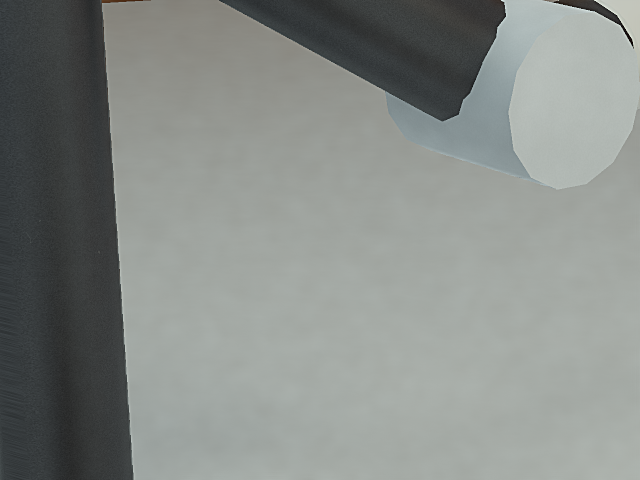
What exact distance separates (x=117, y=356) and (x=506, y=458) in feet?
2.063

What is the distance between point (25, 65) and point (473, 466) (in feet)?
2.341

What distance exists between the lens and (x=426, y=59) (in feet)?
3.618

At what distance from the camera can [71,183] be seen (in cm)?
106.1

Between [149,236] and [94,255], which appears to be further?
[149,236]

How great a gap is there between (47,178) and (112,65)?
6.555 feet

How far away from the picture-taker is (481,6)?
1.116 m

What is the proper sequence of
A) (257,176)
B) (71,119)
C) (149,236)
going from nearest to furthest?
(71,119) → (149,236) → (257,176)

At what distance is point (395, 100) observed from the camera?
1.166 meters

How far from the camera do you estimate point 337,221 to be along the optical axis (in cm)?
230.7

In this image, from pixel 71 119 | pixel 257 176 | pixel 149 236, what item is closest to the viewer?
pixel 71 119

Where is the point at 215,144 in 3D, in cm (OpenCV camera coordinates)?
(-11.9, -10.9, 261.7)

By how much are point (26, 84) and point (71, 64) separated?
23mm

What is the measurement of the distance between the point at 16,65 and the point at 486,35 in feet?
0.756

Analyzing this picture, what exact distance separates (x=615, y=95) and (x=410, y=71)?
0.107 metres

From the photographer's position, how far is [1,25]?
103.4 centimetres

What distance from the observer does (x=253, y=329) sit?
1.961m

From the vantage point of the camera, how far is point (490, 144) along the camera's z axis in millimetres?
1117

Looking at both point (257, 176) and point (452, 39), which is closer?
point (452, 39)

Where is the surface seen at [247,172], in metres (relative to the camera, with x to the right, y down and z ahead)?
(-0.079, -0.073, 2.494)

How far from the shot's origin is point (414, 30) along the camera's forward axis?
1095mm

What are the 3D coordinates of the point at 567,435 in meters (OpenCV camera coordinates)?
(0.186, 0.147, 1.730)
